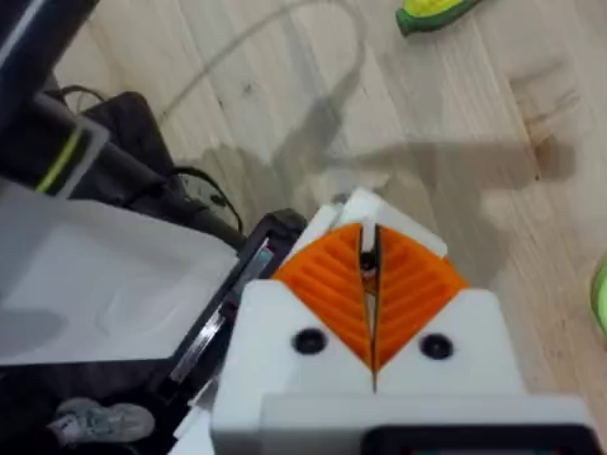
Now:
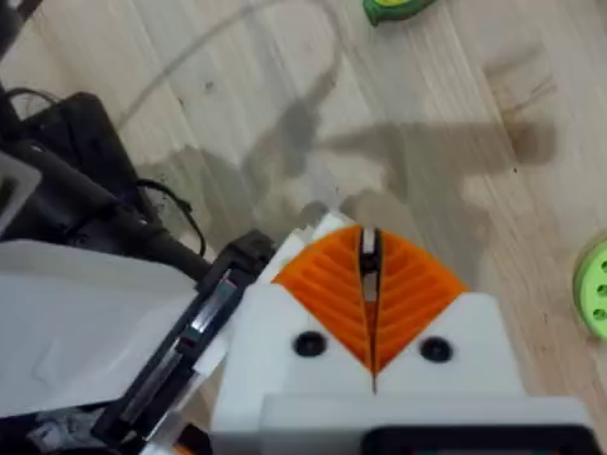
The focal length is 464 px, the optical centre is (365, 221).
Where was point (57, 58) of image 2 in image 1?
[108, 59]
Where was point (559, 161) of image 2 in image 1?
[580, 170]
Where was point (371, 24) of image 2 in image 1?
[402, 35]
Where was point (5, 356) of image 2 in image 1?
[76, 307]
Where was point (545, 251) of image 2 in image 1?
[564, 257]
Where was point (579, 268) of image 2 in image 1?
[597, 275]
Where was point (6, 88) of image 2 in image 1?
[62, 86]
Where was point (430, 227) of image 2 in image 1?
[451, 229]
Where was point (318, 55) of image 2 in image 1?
[351, 61]
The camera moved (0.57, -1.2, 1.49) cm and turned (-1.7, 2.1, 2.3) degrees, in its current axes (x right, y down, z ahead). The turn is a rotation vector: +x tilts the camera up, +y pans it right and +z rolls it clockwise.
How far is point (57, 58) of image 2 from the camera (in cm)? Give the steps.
Match in image 1: (108, 59)
Lens distortion: small
Without the rotation = (108, 59) rotated by (1.7, -2.1, -2.3) degrees = (76, 51)
Shift in x = 76 - 57 = 19 px
Pixels from centre = 76 - 365 = -289 px
Depth = (focal length × move right - pixels from centre × move ahead) / shift = (464 × 0.57 - (-289) × 1.49) / 19 = (264.48 - (-430.61)) / 19 = 695.09 / 19 = 36.6 cm
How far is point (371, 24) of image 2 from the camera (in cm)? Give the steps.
Match in image 1: (402, 35)
Lens distortion: small
Without the rotation = (402, 35) rotated by (1.7, -2.1, -2.3) degrees = (377, 18)
Shift in x = 377 - 371 = 6 px, too small to triangulate
Depth by eye ≈ 35.2 cm
